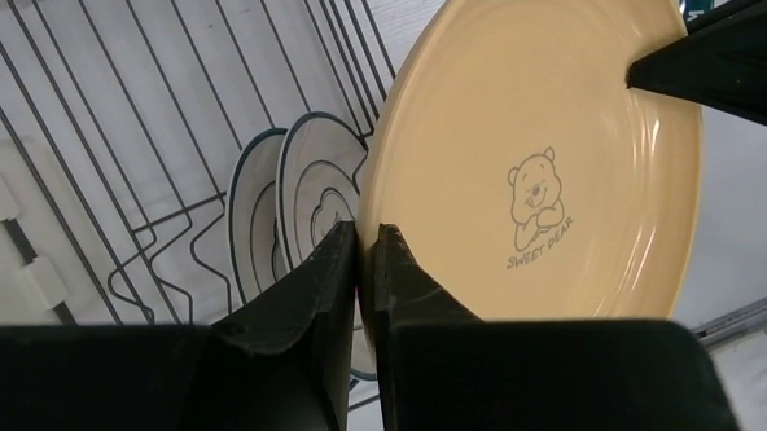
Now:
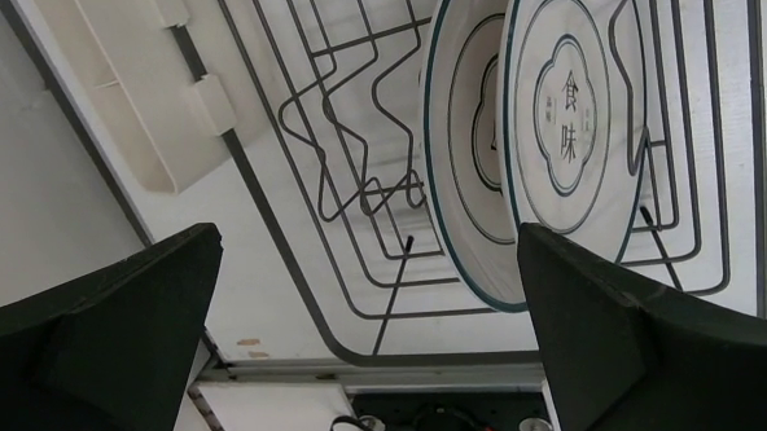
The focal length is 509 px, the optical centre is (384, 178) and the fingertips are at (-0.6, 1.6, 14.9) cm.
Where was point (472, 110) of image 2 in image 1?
[269, 250]
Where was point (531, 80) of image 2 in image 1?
[306, 220]
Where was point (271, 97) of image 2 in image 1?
[99, 272]
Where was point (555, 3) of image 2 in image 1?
[316, 168]
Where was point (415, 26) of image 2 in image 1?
[220, 197]
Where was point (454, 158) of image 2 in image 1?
[261, 287]
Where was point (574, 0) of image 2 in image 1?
[331, 165]
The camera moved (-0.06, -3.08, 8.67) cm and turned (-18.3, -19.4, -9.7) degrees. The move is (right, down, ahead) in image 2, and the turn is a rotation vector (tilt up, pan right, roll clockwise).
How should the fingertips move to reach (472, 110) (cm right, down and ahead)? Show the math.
In image 1: (269, 250)
Lens distortion: small
With the camera's turn undone = (269, 250) rotated by (18.3, 19.4, 9.7) degrees = (448, 80)
Disparity in y = 80 - 110 = -30 px
Pixels from centre = 80 - 178 = -98 px
Depth = (focal length × move down - pixels from centre × move ahead) / disparity = (509 × (-3.08) - (-98) × 8.67) / (-30) = (-1567.72 - (-849.66)) / (-30) = -718.06 / (-30) = 23.9 cm
Right of the camera = (x - centre x) × depth / focal length = (472 - 384) × 23.9 / 509 = 4.1 cm
Down from the camera = (y - centre y) × depth / focal length = (110 - 178) × 23.9 / 509 = -3.2 cm
Offset = (right, down, depth) - fingertips = (4.1, -3.2, 23.9) - (-0.6, 1.6, 14.9) = (4.7, -4.8, 9.0) cm
Would closing now pinch that exact spot? no
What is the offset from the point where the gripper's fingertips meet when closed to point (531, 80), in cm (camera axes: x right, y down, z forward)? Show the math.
In image 1: (306, 220)
Lens distortion: small
With the camera's turn undone = (306, 220) rotated by (18.3, 19.4, 9.7) degrees = (489, 55)
Disparity in x = 489 - 531 = -42 px
Pixels from centre = 489 - 384 = 105 px
Depth = (focal length × move right - pixels from centre × move ahead) / disparity = (509 × (-0.06) - 105 × 8.67) / (-42) = (-30.54 - 910.35) / (-42) = -940.89 / (-42) = 22.4 cm
Right of the camera = (x - centre x) × depth / focal length = (531 - 384) × 22.4 / 509 = 6.5 cm
Down from the camera = (y - centre y) × depth / focal length = (80 - 178) × 22.4 / 509 = -4.3 cm
Offset = (right, down, depth) - fingertips = (6.5, -4.3, 22.4) - (-0.6, 1.6, 14.9) = (7.1, -5.9, 7.5) cm
Would closing now pinch that exact spot? no
